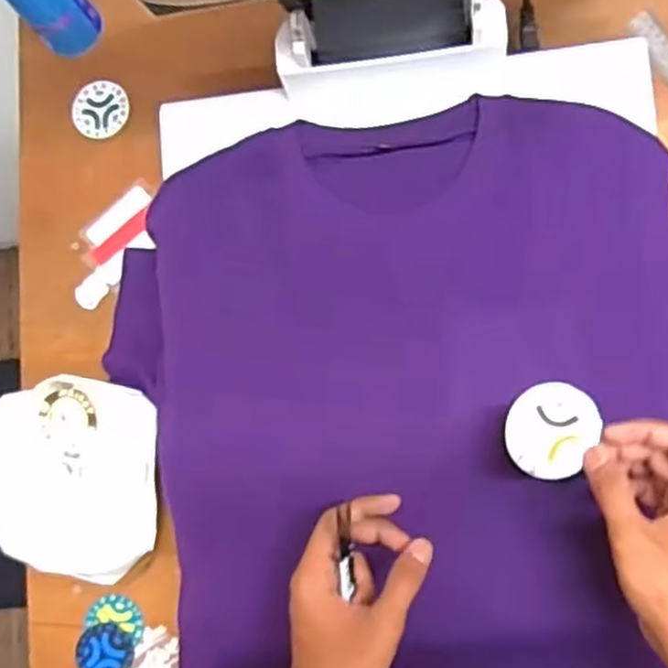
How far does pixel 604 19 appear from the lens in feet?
2.27

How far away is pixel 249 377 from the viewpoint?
1.933 ft

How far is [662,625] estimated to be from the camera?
0.38 metres

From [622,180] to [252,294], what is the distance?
0.31m

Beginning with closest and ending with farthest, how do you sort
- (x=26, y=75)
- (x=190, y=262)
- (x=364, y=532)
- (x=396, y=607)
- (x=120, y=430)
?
(x=396, y=607), (x=364, y=532), (x=190, y=262), (x=120, y=430), (x=26, y=75)

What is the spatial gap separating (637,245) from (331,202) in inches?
9.60

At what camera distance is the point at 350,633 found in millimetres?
410

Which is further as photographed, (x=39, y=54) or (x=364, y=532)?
(x=39, y=54)

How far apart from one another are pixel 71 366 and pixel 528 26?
0.54 meters

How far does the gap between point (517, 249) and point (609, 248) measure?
7.1cm

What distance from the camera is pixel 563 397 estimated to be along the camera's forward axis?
0.45m

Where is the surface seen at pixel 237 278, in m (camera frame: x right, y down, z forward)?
(-0.078, -0.041, 0.595)

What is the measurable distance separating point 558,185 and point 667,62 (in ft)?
0.73

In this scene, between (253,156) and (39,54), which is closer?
(253,156)

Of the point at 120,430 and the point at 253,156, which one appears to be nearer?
the point at 253,156

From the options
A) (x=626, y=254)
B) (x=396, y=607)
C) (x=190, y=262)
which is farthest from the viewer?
(x=190, y=262)

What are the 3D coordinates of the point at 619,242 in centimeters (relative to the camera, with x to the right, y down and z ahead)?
(22.2, -6.8, 54.9)

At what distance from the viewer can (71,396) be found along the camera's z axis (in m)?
0.71

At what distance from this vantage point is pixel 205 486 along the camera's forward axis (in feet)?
1.93

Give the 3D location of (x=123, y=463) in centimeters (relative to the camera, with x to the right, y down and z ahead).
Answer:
(-21.1, 13.3, 70.8)

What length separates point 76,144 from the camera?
0.78 m

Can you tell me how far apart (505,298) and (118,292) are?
391 millimetres

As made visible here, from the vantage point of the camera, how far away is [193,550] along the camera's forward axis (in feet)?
1.91
